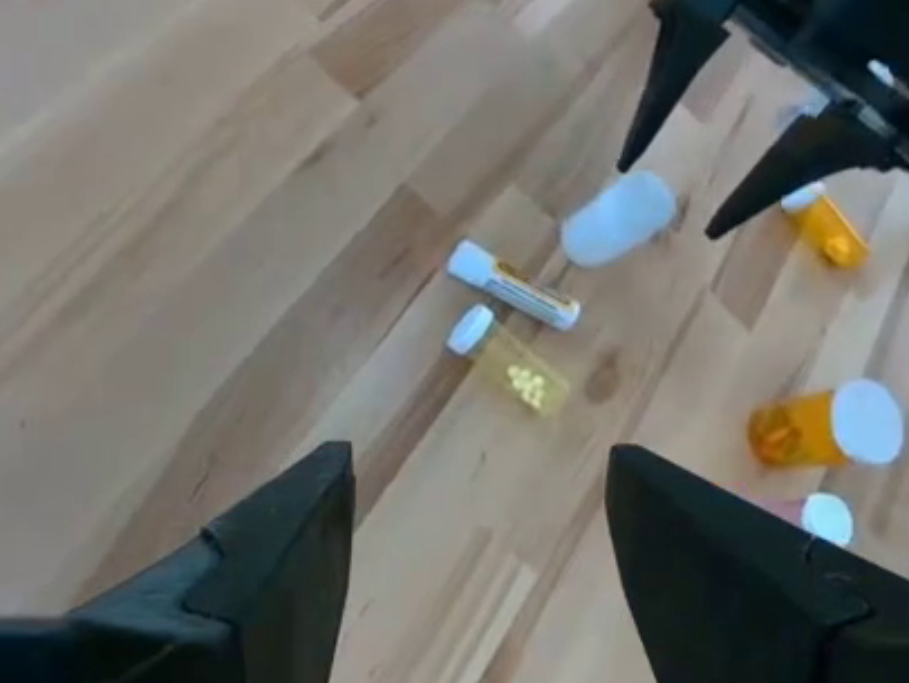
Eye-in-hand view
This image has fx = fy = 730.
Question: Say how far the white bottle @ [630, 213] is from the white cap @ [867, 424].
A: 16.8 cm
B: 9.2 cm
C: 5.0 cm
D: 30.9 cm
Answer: A

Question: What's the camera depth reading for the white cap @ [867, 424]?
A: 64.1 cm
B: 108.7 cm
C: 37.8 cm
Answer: C

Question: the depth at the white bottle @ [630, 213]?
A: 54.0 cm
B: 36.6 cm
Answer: B

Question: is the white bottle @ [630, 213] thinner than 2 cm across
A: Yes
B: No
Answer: B

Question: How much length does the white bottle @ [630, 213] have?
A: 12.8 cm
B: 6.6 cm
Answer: B

